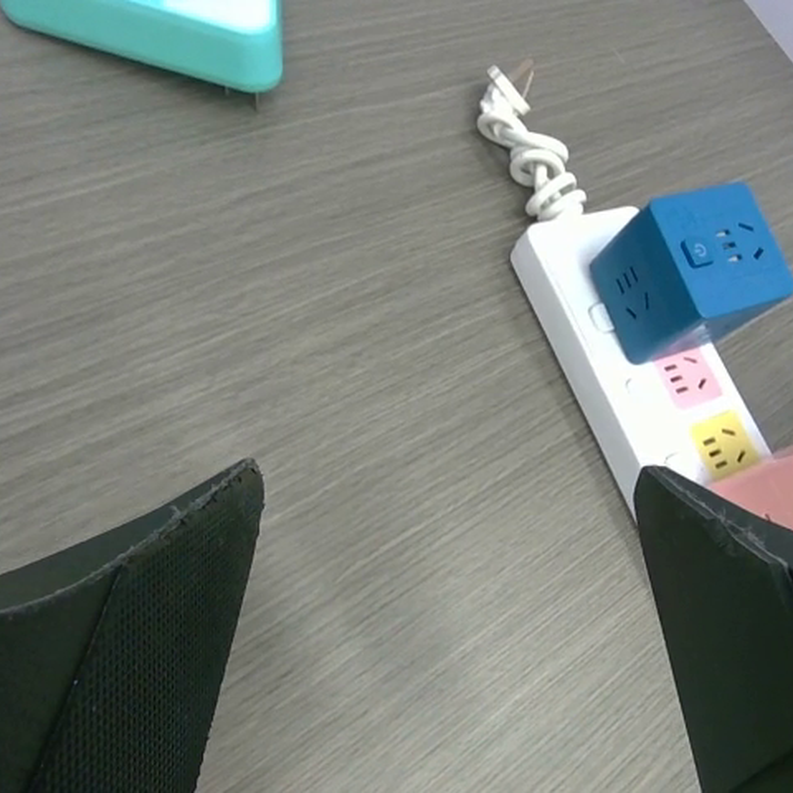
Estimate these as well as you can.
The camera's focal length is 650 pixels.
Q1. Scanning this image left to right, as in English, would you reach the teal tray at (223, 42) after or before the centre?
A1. Before

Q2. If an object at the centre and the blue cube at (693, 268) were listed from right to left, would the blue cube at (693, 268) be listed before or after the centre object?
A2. Before

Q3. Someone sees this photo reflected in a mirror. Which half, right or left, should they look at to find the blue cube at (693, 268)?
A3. Left

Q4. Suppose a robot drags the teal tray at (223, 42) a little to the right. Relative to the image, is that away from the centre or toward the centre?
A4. Toward the centre

